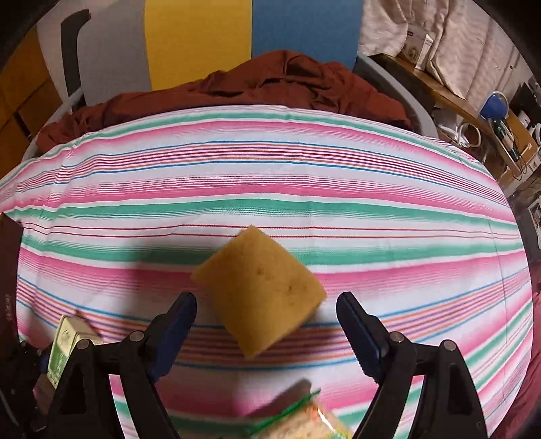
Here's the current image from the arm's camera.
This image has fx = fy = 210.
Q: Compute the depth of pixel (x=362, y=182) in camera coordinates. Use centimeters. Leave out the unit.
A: 17.3
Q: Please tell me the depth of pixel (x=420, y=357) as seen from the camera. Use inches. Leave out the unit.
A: 2.2
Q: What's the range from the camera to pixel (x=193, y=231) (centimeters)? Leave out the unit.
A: 14.9
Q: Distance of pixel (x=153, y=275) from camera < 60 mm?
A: No
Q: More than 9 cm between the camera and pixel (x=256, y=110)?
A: Yes
